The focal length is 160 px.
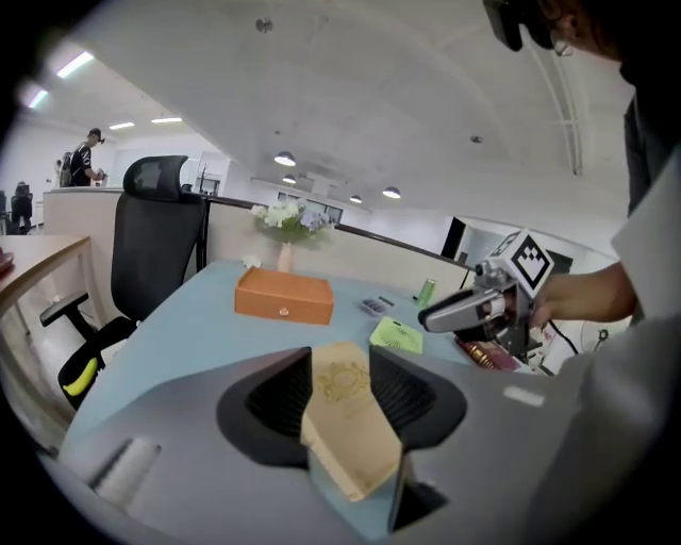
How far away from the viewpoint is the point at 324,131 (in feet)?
10.63

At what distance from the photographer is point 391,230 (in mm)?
5976

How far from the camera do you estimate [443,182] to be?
144.36 inches

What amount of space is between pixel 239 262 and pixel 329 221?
430 mm

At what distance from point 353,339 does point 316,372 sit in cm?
18.7

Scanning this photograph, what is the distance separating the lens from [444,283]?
3.685ft

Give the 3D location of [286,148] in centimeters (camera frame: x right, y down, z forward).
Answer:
(-174.6, -376.6, 412.8)

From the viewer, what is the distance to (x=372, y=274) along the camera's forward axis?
0.88m

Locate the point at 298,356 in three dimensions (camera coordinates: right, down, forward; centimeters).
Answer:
(-2.9, 5.7, 9.6)

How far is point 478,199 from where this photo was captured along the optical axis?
2.74 m

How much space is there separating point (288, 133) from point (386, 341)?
5120 millimetres

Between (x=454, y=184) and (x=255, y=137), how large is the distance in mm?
5447

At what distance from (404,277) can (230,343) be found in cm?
93.5

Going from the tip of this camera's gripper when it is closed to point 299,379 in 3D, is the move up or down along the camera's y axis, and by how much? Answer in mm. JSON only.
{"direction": "down", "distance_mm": 20}

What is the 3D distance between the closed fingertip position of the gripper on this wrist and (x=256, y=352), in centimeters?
25.5

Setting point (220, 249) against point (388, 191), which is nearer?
point (220, 249)

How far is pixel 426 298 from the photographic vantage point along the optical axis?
0.73m

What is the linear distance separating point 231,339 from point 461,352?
0.63 meters

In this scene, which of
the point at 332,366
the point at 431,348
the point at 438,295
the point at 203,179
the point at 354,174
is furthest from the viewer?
the point at 354,174

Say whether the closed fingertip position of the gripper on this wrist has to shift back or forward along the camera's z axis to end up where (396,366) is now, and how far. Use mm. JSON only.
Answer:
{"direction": "back", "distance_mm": 30}

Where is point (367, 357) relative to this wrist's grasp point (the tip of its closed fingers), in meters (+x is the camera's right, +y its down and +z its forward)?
(0.040, 0.116, 0.173)

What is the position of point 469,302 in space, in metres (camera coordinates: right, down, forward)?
(0.158, 0.042, 0.167)

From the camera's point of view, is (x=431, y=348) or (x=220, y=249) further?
(x=220, y=249)

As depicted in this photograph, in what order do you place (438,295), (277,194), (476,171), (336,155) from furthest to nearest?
(277,194) > (336,155) > (476,171) > (438,295)

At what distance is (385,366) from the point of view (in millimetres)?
91

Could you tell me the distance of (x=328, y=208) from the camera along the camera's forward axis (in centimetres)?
688.6

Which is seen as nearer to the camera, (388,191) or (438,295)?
(438,295)
